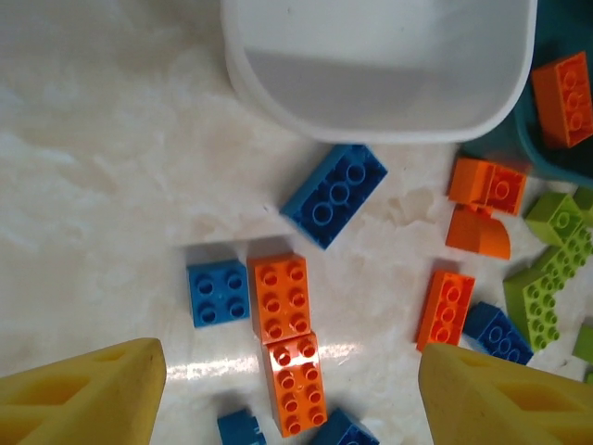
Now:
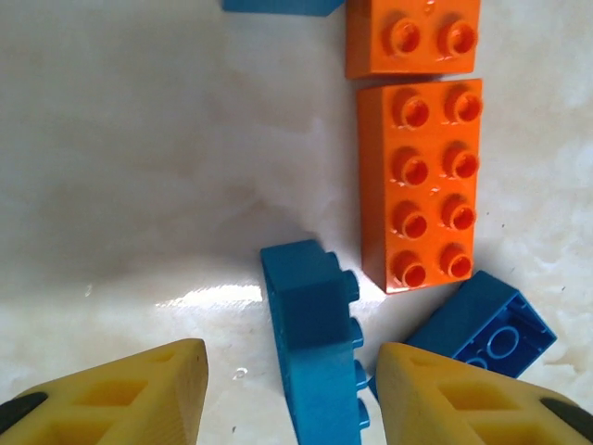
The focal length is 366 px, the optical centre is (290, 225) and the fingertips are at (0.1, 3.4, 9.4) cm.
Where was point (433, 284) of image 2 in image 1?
[305, 429]
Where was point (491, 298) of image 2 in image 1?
[340, 428]
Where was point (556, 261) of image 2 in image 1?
[384, 391]
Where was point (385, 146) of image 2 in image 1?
[273, 370]
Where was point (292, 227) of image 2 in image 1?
[233, 404]
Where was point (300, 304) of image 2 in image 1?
out of view
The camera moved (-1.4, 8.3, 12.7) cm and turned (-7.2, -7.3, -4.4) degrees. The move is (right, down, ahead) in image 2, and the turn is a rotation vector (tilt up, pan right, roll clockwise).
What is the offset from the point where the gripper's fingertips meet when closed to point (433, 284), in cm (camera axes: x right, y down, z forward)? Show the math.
Same point in image 1: (305, 429)
Lens distortion: small
Corrected for the turn = (305, 429) rotated by (7.2, 7.3, 4.4) degrees = (337, 376)
Disparity in x = 337 − 433 = -96 px
Pixels from centre = 337 − 290 = 47 px
Depth = (focal length × move right − pixels from centre × move ahead) / disparity = (366 × (-1.4) − 47 × 12.7) / (-96) = (-512.4 − 596.9) / (-96) = -1109.3 / (-96) = 11.6 cm
Right of the camera = (x − centre x) × depth / focal length = (433 − 290) × 11.6 / 366 = 4.5 cm
Down from the camera = (y − centre y) × depth / focal length = (284 − 225) × 11.6 / 366 = 1.9 cm
From the fingertips = (right, down, depth) − fingertips = (4.5, 1.9, 11.6) − (0.1, 3.4, 9.4) = (4.4, -1.5, 2.2) cm
Between the fingers? no
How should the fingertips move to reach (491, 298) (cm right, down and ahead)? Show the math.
Same point in image 1: (340, 428)
Lens distortion: small
Corrected for the turn = (340, 428) rotated by (7.2, 7.3, 4.4) degrees = (371, 380)
Disparity in x = 371 − 491 = -120 px
Pixels from centre = 371 − 290 = 81 px
Depth = (focal length × move right − pixels from centre × move ahead) / disparity = (366 × (-1.4) − 81 × 12.7) / (-120) = (-512.4 − 1028.7) / (-120) = -1541.1 / (-120) = 12.8 cm
Right of the camera = (x − centre x) × depth / focal length = (491 − 290) × 12.8 / 366 = 7.0 cm
Down from the camera = (y − centre y) × depth / focal length = (298 − 225) × 12.8 / 366 = 2.6 cm
From the fingertips = (right, down, depth) − fingertips = (7.0, 2.6, 12.8) − (0.1, 3.4, 9.4) = (6.9, -0.8, 3.4) cm
Between the fingers? no
